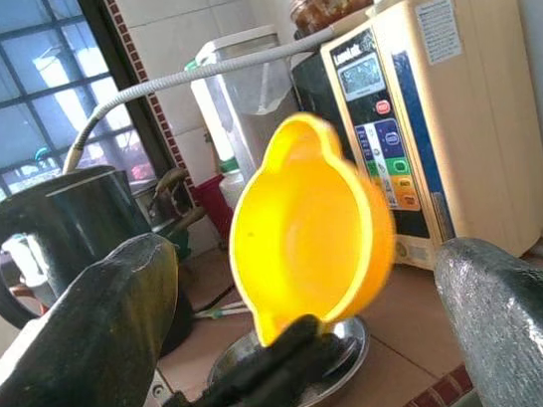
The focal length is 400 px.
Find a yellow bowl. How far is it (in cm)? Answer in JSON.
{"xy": [313, 228], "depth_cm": 31.3}
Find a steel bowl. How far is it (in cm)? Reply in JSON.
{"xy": [317, 398], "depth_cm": 33.9}
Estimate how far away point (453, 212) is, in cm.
38.3
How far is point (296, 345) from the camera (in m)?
0.237
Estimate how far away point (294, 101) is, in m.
0.569
